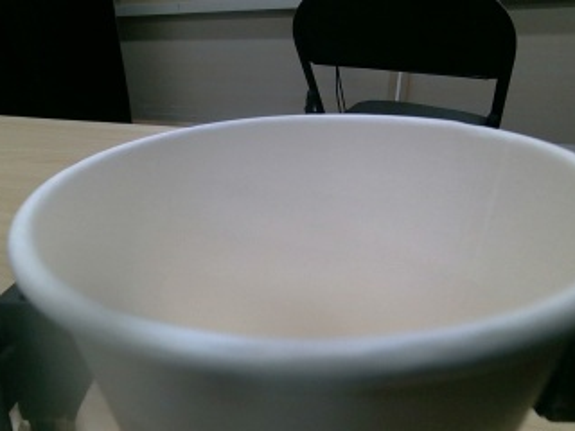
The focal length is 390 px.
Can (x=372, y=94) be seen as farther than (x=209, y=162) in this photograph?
Yes

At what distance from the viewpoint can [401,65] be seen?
832 mm

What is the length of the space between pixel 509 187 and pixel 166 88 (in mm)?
1707

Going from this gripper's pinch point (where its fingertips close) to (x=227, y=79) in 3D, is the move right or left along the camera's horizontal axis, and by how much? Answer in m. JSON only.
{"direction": "left", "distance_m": 0.238}

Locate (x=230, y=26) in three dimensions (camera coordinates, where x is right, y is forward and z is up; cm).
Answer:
(-20.9, 141.2, 69.5)

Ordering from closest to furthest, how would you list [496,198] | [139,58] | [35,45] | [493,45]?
[496,198] < [493,45] < [35,45] < [139,58]

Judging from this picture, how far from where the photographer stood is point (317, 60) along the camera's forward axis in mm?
914

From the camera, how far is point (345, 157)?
0.351 ft

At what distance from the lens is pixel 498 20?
2.213 ft

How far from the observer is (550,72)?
1.26 metres

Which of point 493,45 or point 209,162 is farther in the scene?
point 493,45

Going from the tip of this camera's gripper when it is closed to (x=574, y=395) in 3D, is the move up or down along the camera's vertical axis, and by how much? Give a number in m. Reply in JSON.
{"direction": "down", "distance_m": 0.024}

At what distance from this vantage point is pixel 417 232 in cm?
10.1

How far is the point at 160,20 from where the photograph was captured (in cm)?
147.0

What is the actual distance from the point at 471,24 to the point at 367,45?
7.82 inches

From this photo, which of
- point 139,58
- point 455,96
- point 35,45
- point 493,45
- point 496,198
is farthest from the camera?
point 139,58

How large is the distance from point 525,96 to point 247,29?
95.4 centimetres

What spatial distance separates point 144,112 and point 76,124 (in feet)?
4.40

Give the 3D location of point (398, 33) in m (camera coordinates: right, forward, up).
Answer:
(0.212, 0.776, 0.354)

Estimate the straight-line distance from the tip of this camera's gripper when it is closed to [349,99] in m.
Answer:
1.40

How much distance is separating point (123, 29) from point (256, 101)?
625 mm

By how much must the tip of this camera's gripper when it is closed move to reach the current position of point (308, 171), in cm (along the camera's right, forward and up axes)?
(0.7, -0.3, 1.9)

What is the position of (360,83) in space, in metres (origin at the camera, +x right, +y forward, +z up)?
(0.250, 1.390, 0.462)

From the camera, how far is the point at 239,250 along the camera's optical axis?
0.11 meters

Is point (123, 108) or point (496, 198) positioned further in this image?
point (123, 108)

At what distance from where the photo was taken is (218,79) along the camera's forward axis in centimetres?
152.9
